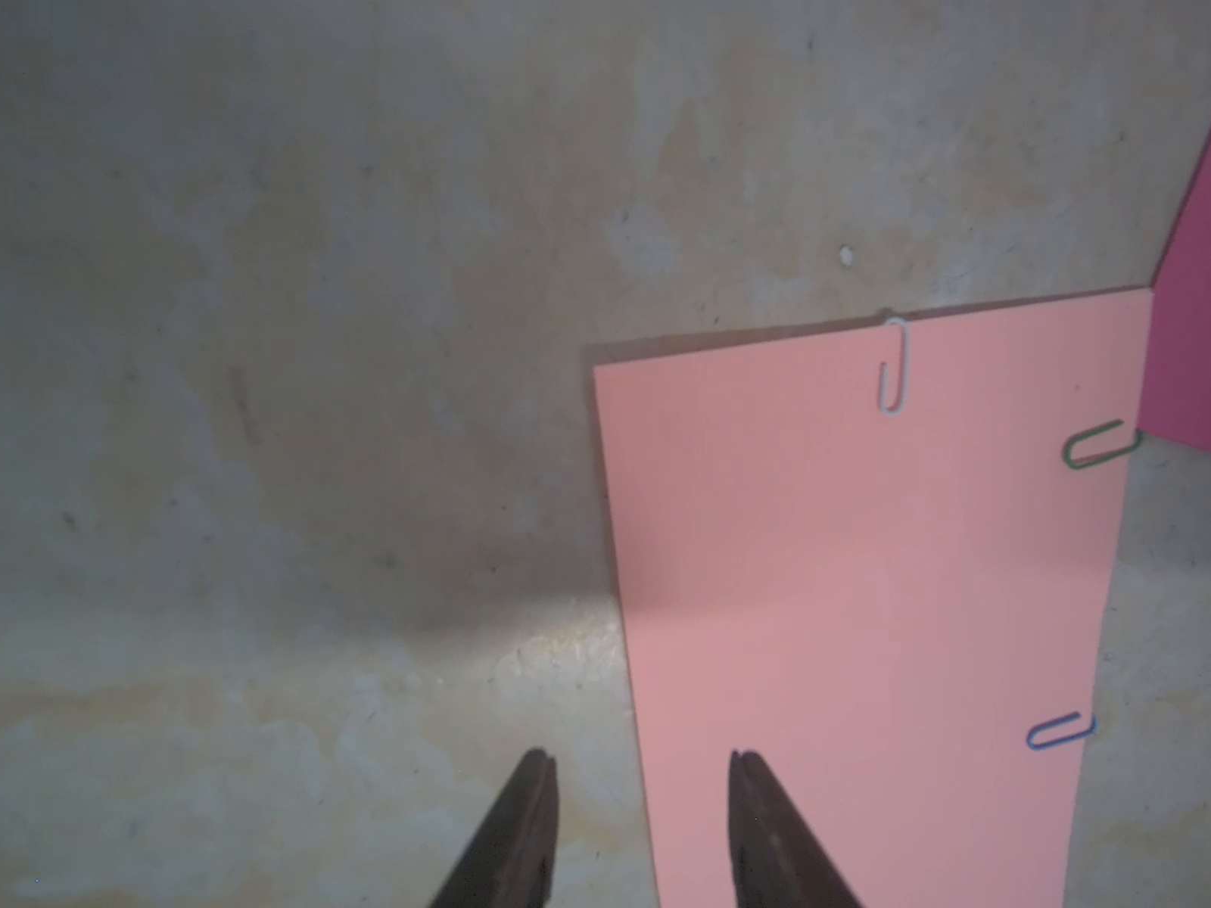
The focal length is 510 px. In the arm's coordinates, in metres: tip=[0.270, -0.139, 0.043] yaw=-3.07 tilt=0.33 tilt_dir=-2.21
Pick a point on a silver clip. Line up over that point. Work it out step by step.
Silver clip: pixel (895, 367)
Spot straight below the gripper: (600, 672)
Gap right in the picture ≈ 0.071 m
Gap up in the picture ≈ 0.068 m
Picture right, in the arm's axes = (cos(yaw), sin(yaw)) = (cos(-3.07), sin(-3.07)) = (-0.997, -0.072)
Picture up, in the arm's axes = (-sin(yaw), cos(yaw)) = (0.072, -0.997)
Move = gap right × picture right + gap up × picture up = 0.071 × (-0.997, -0.072) + 0.068 × (0.072, -0.997) = (-0.066, -0.073) m
Goal = tip + move = (0.270, -0.139) + (-0.066, -0.073) = (0.204, -0.212) m
Distance to move = √((-0.066)² + (-0.073)²) = 0.098 m
Already lined up (within 0.02 m)? 0.098 ≥ 0.02, so no
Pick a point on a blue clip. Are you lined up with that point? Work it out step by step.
Blue clip: pixel (1062, 732)
Spot straight below the gripper: (600, 672)
Gap right in the picture ≈ 0.150 m
Gap up in the picture ≈ -0.039 m
Picture right, in the arm's axes = (cos(yaw), sin(yaw)) = (cos(-3.07), sin(-3.07)) = (-0.997, -0.072)
Picture up, in the arm's axes = (-sin(yaw), cos(yaw)) = (0.072, -0.997)
Move = gap right × picture right + gap up × picture up = 0.150 × (-0.997, -0.072) + (-0.039) × (0.072, -0.997) = (-0.152, 0.028) m
Goal = tip + move = (0.270, -0.139) + (-0.152, 0.028) = (0.118, -0.111) m
Distance to move = √((-0.152)² + 0.028²) = 0.155 m
Lined up (within 0.02 m)? 0.155 ≥ 0.02, so no
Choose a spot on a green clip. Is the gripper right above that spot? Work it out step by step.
Green clip: pixel (1099, 447)
Spot straight below the gripper: (600, 672)
Gap right in the picture ≈ 0.138 m
Gap up in the picture ≈ 0.048 m
Picture right, in the arm's axes = (cos(yaw), sin(yaw)) = (cos(-3.07), sin(-3.07)) = (-0.997, -0.072)
Picture up, in the arm's axes = (-sin(yaw), cos(yaw)) = (0.072, -0.997)
Move = gap right × picture right + gap up × picture up = 0.138 × (-0.997, -0.072) + 0.048 × (0.072, -0.997) = (-0.134, -0.058) m
Goal = tip + move = (0.270, -0.139) + (-0.134, -0.058) = (0.136, -0.197) m
Distance to move = √((-0.134)² + (-0.058)²) = 0.146 m
Lined up (within 0.02 m)? 0.146 ≥ 0.02, so no
